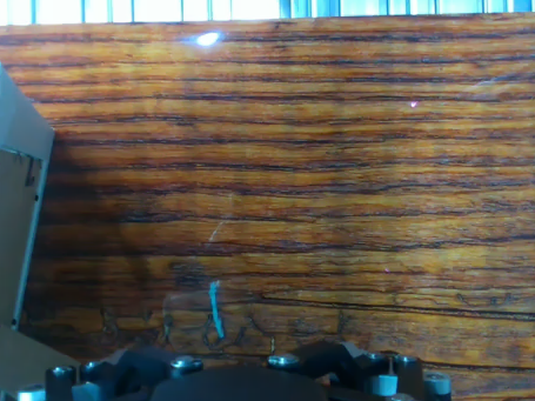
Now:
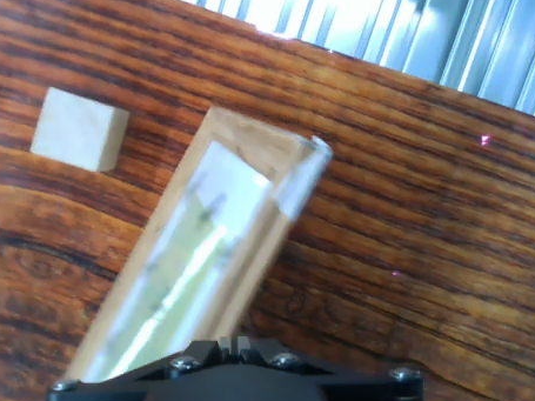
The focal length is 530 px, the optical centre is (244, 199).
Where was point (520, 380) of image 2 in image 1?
[519, 331]
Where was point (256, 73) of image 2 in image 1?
[74, 76]
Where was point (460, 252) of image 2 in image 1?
[386, 200]
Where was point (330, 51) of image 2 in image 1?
[151, 22]
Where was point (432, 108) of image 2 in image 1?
[290, 48]
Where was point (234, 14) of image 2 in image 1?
[26, 19]
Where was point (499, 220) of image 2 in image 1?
[417, 147]
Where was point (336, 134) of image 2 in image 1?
[193, 113]
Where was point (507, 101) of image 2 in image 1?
[373, 10]
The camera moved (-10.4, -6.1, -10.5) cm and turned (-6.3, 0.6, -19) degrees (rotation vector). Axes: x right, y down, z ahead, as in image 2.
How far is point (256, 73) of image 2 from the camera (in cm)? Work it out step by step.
In image 1: (74, 76)
Lens distortion: small
Without the rotation = (74, 76) rotated by (6.3, -0.6, 19) degrees = (123, -39)
Disparity in x = 123 − 256 = -133 px
Pixels from centre = 123 − 244 = -121 px
Depth = (focal length × move right − pixels from centre × move ahead) ÷ disparity = (530 × (-10.4) − (-121) × (-10.5)) ÷ (-133) = (-5512 − 1270.5) ÷ (-133) = -6782.5 ÷ (-133) = 51.0 cm
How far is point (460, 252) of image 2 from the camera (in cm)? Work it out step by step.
In image 1: (386, 200)
Lens distortion: small
Without the rotation = (386, 200) rotated by (6.3, -0.6, 19) degrees = (382, 188)
Disparity in x = 382 − 460 = -78 px
Pixels from centre = 382 − 244 = 138 px
Depth = (focal length × move right − pixels from centre × move ahead) ÷ disparity = (530 × (-10.4) − 138 × (-10.5)) ÷ (-78) = (-5512 − (-1449)) ÷ (-78) = -4063 ÷ (-78) = 52.1 cm
